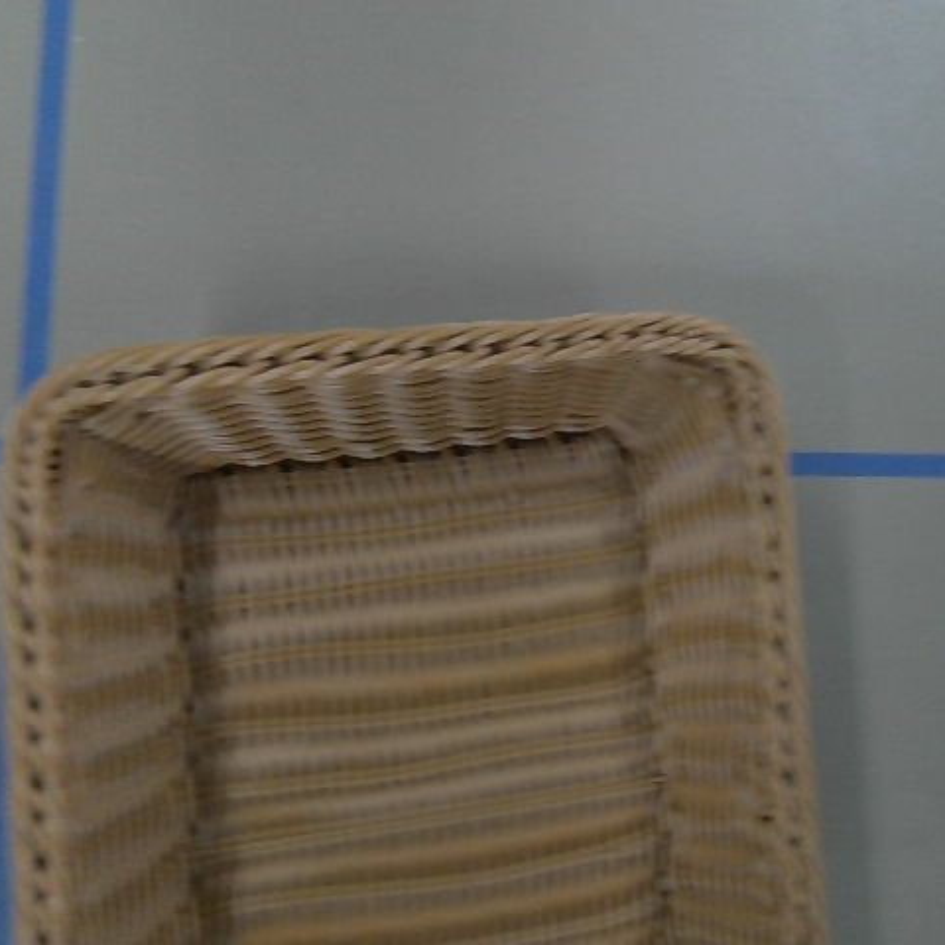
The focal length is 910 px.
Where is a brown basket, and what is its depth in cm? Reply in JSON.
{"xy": [404, 629], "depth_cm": 35.5}
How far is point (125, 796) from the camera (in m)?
0.302
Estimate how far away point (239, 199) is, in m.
0.365
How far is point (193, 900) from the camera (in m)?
0.329
